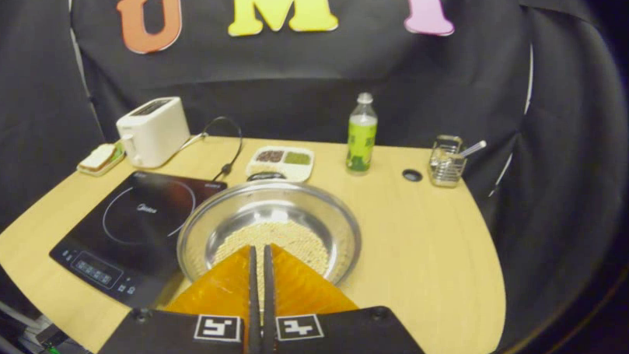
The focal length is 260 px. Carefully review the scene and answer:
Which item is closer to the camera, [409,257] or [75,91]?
[409,257]

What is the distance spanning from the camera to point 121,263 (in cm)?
29.2

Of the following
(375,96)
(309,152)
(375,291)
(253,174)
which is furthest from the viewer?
(375,96)

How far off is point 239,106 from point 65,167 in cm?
87.6

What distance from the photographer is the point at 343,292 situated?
357mm

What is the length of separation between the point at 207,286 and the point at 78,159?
1.20 meters

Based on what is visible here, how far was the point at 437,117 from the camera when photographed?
804 millimetres

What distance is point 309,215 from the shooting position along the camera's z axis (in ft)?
1.51

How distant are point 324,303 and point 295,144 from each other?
68.8 centimetres

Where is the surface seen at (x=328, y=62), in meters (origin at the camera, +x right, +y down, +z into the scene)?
(0.062, -0.413, 0.737)

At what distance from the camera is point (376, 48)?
2.280 ft

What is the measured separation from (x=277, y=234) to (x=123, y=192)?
0.35 meters

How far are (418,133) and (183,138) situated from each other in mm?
822

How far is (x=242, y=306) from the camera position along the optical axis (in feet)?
0.29

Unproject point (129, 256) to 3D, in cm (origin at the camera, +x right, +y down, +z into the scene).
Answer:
(-28.7, 16.0, 30.8)

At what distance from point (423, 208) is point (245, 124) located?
687mm

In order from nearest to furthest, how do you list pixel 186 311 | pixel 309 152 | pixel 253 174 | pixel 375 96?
pixel 186 311
pixel 253 174
pixel 309 152
pixel 375 96

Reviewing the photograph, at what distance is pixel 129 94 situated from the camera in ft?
2.50

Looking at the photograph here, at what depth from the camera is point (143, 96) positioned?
77.9 cm

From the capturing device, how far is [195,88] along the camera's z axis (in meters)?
0.79

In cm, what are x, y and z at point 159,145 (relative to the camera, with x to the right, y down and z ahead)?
(-42.6, -9.2, 59.5)

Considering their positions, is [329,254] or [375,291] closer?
[375,291]

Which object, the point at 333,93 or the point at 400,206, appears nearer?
the point at 400,206
